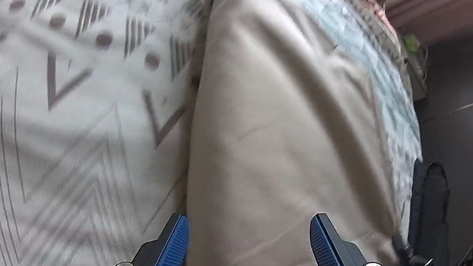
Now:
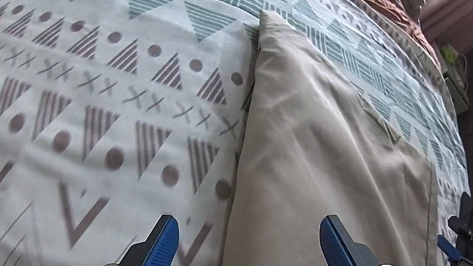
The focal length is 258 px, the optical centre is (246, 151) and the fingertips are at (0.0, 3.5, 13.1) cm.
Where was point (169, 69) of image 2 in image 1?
out of view
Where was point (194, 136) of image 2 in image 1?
[175, 37]
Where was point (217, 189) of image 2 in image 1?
[193, 81]
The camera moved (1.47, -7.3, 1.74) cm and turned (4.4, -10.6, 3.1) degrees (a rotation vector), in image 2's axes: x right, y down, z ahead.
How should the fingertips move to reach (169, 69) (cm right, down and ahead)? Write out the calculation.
In image 1: out of view, so can't triangulate
Depth ≈ 22.6 cm
Right of the camera ≈ -7.2 cm
Down from the camera ≈ -7.7 cm
Offset = (right, down, depth) − fingertips = (-7.2, -7.7, 22.6) − (0.0, 3.5, 13.1) = (-7.2, -11.2, 9.5) cm
Would the fingertips close on that exact spot? no
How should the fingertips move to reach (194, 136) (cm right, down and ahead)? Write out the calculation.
In image 1: (175, 37)
Lens distortion: too large to triangulate
Depth ≈ 21.2 cm
Right of the camera = (x − centre x) × depth ÷ focal length = (194 − 246) × 21.2 ÷ 258 = -4.3 cm
Down from the camera = (y − centre y) × depth ÷ focal length = (136 − 151) × 21.2 ÷ 258 = -1.2 cm
Offset = (right, down, depth) − fingertips = (-4.3, -1.2, 21.2) − (0.0, 3.5, 13.1) = (-4.3, -4.7, 8.1) cm
Would the fingertips close on that exact spot? no
